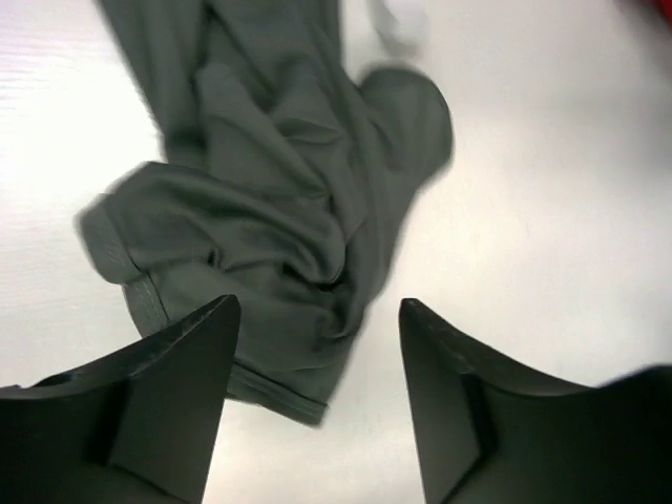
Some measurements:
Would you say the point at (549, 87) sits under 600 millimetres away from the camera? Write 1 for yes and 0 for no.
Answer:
1
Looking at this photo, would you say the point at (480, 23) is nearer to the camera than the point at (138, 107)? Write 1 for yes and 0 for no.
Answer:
0
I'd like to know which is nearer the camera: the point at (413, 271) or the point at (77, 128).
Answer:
the point at (77, 128)
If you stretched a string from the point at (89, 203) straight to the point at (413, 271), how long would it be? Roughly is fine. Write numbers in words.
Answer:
two hundred twenty-six millimetres
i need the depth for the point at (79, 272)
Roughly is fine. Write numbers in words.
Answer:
two hundred fifty millimetres
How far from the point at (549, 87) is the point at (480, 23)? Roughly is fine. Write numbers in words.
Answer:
eighty-two millimetres
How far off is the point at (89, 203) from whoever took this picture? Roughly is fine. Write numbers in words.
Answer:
two hundred forty-nine millimetres
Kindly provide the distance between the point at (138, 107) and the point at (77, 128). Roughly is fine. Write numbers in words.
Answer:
thirty-seven millimetres
